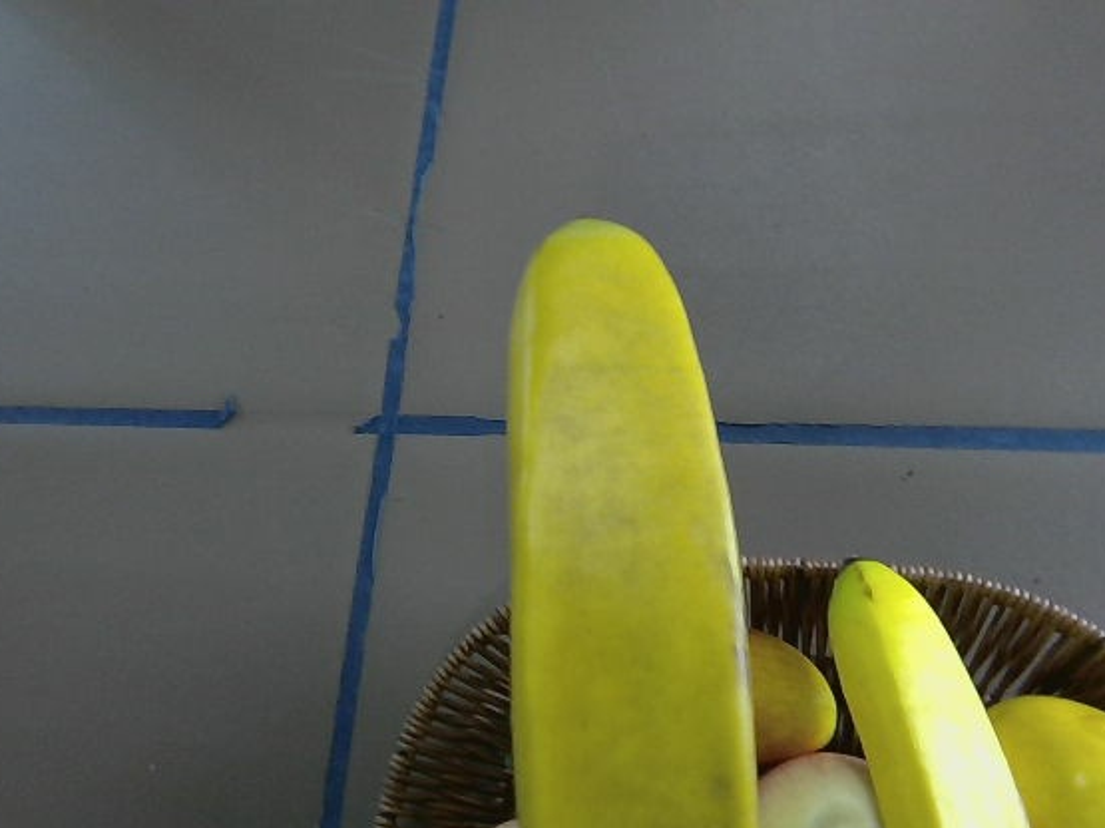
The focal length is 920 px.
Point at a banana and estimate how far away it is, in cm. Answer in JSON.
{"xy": [634, 747], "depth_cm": 11.4}
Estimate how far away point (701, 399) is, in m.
0.133
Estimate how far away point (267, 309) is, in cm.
49.2
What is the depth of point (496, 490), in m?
0.437
